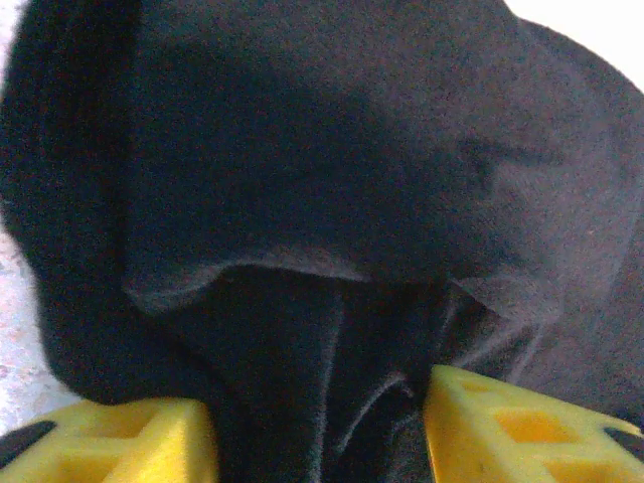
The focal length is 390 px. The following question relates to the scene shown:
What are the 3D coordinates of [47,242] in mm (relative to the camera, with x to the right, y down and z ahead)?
(-49, 0, 69)

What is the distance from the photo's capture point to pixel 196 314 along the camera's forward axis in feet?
0.241

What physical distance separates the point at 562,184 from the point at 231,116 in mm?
89

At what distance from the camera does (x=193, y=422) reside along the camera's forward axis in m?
0.068

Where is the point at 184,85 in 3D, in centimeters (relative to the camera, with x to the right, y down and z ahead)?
(-2.5, -2.9, 7.2)

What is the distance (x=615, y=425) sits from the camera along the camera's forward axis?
2.52 inches

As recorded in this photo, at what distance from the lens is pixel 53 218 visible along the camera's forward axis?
0.069 metres

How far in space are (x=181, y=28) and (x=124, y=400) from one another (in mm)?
69

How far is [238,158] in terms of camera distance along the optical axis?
7.2cm

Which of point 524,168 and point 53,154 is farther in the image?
point 524,168

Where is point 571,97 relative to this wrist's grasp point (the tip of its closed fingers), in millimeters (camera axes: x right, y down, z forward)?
(65, -73, 10)

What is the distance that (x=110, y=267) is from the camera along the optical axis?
7.2cm

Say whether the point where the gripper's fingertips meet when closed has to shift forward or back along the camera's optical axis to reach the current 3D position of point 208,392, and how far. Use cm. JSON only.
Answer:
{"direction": "back", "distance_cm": 1.8}

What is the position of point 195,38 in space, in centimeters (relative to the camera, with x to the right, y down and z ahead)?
(-2.3, -3.7, 7.1)

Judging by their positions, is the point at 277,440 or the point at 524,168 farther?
the point at 524,168

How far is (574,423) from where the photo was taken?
0.064 meters

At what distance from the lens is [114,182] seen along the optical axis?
0.072 meters

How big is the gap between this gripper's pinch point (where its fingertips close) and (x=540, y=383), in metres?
0.080

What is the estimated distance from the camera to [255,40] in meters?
0.072

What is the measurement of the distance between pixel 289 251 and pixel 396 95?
4.1cm

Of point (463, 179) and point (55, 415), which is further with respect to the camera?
point (463, 179)

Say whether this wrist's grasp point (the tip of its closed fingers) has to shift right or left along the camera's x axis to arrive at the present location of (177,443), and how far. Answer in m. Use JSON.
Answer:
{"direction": "left", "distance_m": 0.025}

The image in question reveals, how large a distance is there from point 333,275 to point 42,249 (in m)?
0.053

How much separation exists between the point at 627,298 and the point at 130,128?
0.528ft

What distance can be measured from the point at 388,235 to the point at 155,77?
53mm
